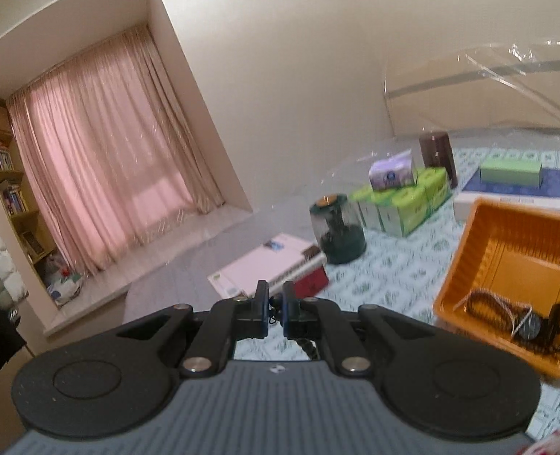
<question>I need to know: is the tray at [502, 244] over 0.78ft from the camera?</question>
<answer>Yes.</answer>
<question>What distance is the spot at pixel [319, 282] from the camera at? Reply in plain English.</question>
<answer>Looks like 2.0ft.</answer>
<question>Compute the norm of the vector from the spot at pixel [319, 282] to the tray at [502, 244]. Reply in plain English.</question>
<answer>approx 1.3ft</answer>
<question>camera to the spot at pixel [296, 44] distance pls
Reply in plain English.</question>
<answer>The depth is 4.4ft.</answer>
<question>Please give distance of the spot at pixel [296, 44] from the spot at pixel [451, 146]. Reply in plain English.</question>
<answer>About 3.5ft.</answer>
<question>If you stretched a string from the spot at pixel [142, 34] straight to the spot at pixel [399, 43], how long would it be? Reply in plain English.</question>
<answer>Estimated: 6.3ft.</answer>
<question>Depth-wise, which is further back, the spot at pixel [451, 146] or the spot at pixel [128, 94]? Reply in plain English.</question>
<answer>The spot at pixel [128, 94] lies farther out.</answer>
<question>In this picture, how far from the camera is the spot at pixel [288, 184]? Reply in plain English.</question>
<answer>Estimated at 4.9ft.</answer>
